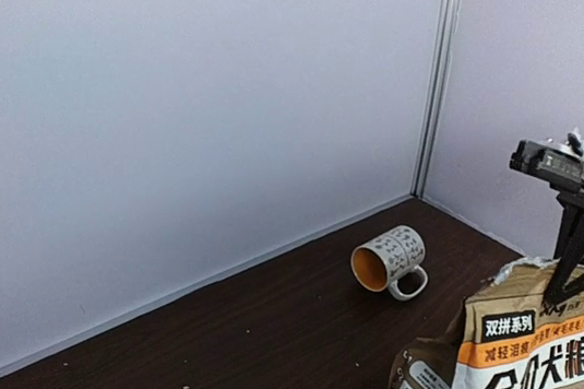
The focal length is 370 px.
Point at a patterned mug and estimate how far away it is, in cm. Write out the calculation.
Pixel: (381, 261)
Opposite edges: (361, 284), (424, 252)
Apparent size = √((424 - 361)² + (284 - 252)²) = 71 px
Physical size ≈ 13.2 cm
Distance from the camera = focal length × physical size / apparent size = 370 × 13.2 / 71 = 68.8 cm
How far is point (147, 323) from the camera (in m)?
0.55
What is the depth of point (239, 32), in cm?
49.4
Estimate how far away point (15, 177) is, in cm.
36.3
